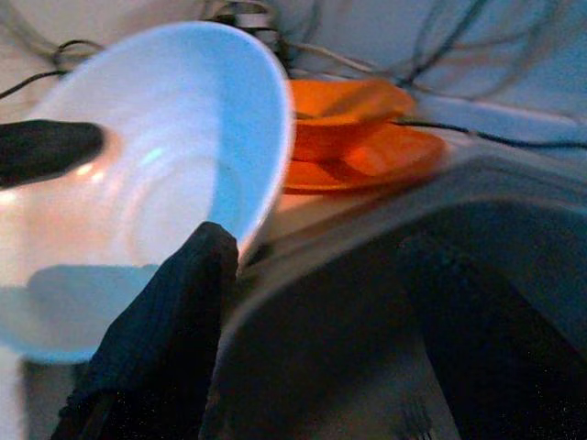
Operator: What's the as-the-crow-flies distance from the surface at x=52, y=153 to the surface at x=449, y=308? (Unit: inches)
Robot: 8.1 inches
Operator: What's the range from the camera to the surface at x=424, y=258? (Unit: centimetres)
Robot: 8.9 centimetres
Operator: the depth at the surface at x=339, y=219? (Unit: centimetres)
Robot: 28.7 centimetres
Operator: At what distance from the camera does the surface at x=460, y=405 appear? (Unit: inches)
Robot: 2.8 inches
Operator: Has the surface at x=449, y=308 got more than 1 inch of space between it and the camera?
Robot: yes
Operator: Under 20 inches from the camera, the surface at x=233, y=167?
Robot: yes
